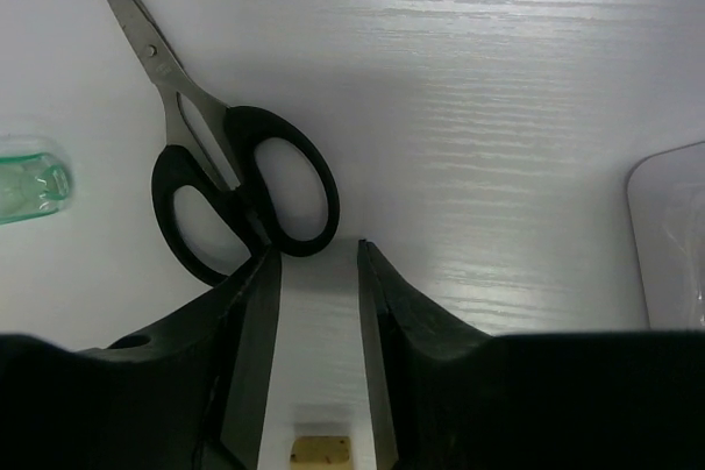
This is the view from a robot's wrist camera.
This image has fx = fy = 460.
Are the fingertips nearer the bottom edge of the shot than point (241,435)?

No

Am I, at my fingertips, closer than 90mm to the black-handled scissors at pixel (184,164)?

Yes

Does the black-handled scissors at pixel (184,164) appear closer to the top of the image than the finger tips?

Yes

